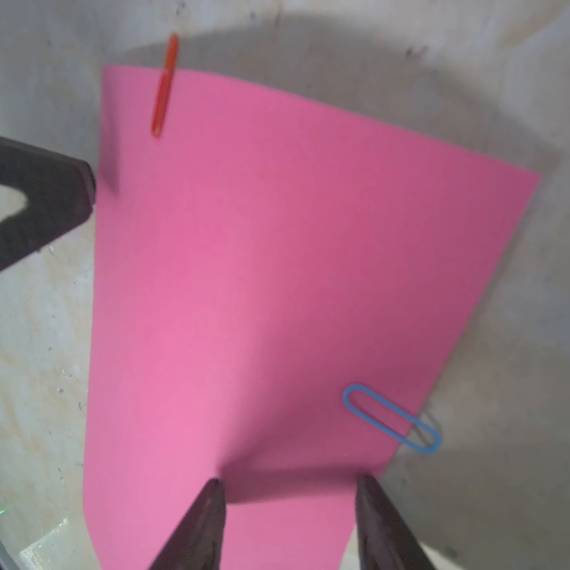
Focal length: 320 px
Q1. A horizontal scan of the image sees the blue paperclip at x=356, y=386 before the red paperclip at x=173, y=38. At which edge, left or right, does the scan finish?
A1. left

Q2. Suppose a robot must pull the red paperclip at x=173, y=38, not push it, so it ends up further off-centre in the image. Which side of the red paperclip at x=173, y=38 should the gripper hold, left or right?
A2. left

